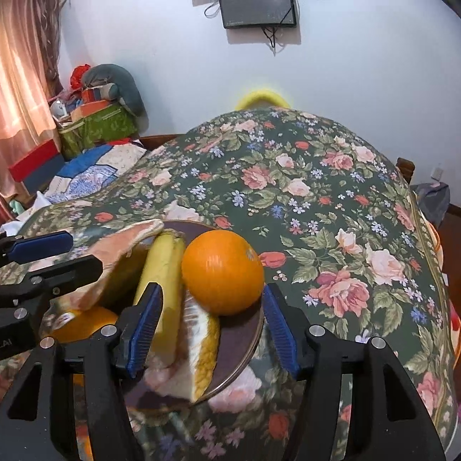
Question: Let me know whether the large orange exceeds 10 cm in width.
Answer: No

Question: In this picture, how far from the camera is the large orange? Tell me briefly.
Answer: 14 cm, roughly.

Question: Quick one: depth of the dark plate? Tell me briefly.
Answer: That's 15 cm.

